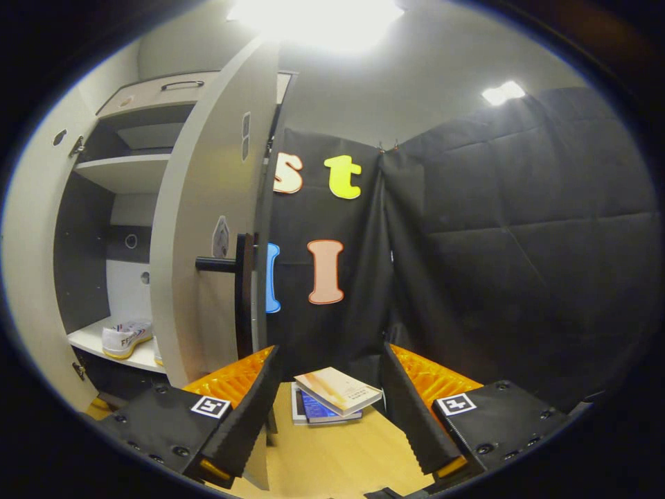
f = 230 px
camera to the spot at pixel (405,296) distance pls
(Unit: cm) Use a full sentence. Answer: The spot at pixel (405,296) is at a depth of 90.9 centimeters.
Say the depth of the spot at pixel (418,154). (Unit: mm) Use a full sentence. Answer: The z-distance from the camera to the spot at pixel (418,154) is 864 millimeters.
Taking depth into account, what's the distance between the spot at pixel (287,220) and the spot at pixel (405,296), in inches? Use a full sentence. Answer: The 3D distance between the spot at pixel (287,220) and the spot at pixel (405,296) comes to 24.5 inches.
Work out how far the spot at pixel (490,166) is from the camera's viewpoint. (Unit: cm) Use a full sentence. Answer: The camera sees the spot at pixel (490,166) at a depth of 53.9 centimeters.
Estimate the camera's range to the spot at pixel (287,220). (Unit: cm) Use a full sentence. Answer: Looking through the camera, the spot at pixel (287,220) is about 87.4 centimeters away.
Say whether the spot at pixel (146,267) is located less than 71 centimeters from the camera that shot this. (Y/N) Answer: Y.
